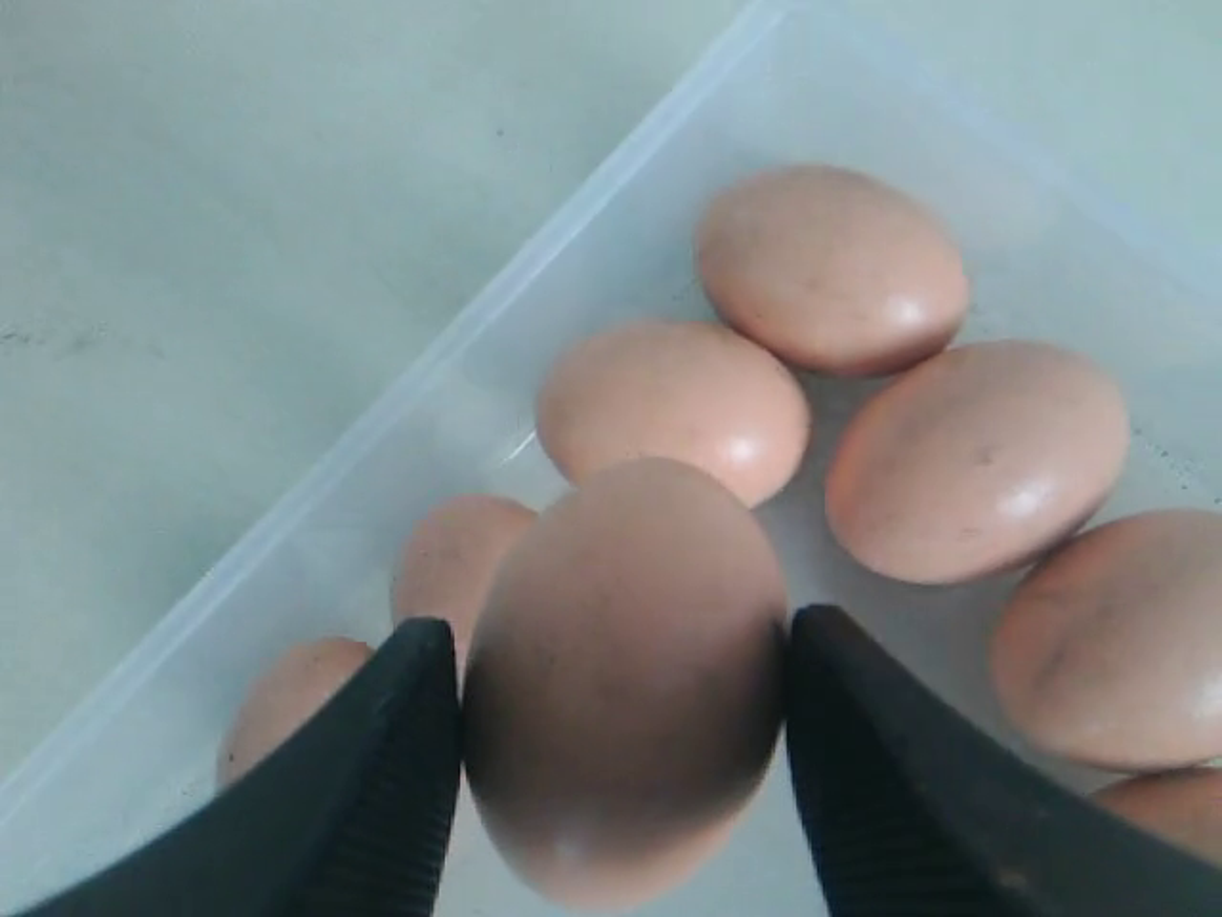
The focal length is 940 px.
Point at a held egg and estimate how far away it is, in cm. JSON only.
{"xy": [621, 734], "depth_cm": 10.1}
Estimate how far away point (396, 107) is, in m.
0.254
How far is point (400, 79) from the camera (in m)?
0.256
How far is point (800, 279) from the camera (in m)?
0.181
